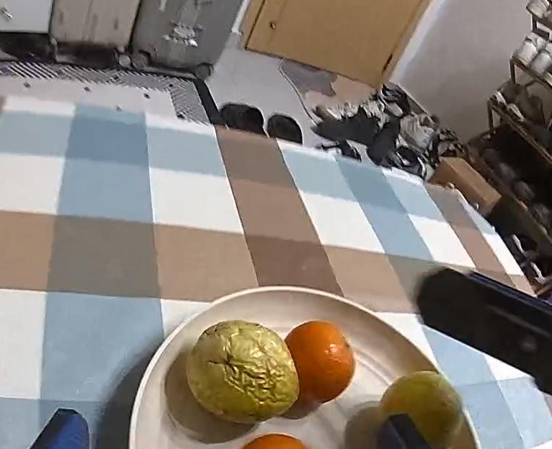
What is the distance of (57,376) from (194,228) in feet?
0.473

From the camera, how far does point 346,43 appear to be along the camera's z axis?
2333mm

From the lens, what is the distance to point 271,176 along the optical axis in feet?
1.282

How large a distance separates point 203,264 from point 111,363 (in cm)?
9.4

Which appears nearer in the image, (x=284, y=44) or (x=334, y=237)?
(x=334, y=237)

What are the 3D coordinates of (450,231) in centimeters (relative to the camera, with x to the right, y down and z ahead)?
(19.3, 0.3, 46.5)

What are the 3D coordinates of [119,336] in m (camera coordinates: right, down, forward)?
(-0.080, 0.056, 0.214)

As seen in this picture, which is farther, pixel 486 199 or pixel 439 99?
pixel 439 99

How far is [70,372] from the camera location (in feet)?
0.613

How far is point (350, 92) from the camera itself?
2300mm

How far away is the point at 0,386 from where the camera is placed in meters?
0.165

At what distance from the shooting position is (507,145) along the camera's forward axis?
169.3cm

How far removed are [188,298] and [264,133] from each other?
1.224 m

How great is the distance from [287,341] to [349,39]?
7.919 ft

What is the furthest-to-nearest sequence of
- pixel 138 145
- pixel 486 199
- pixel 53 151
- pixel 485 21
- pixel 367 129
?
pixel 485 21, pixel 367 129, pixel 486 199, pixel 138 145, pixel 53 151

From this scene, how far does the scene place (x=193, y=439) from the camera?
18.2 centimetres

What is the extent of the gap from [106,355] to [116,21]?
150.2 centimetres

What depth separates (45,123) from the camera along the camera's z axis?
0.326 metres

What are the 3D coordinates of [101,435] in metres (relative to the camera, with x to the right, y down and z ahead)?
(-0.077, 0.093, 0.171)

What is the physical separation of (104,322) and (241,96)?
5.175 ft

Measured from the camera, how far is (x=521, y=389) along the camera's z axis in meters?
0.319

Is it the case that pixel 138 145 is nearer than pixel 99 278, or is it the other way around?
pixel 99 278

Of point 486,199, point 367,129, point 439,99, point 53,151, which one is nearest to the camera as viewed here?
point 53,151
